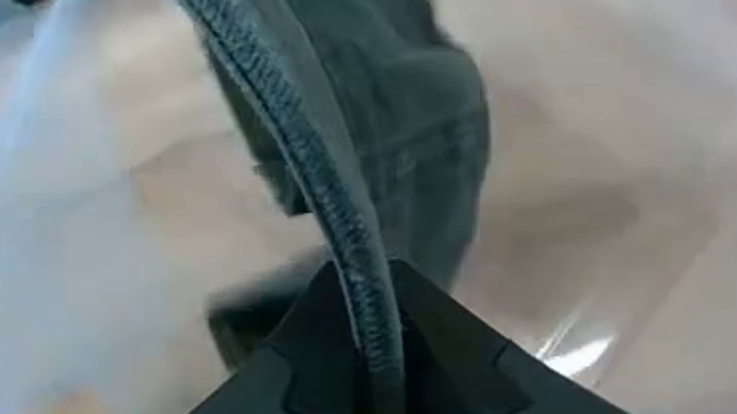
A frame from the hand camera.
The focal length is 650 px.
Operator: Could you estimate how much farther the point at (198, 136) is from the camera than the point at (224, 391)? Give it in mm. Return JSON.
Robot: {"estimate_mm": 308}
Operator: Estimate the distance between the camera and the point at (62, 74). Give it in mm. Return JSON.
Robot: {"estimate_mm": 407}
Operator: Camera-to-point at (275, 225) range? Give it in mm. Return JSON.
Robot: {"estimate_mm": 355}
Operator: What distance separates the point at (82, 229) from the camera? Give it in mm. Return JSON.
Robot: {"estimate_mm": 402}
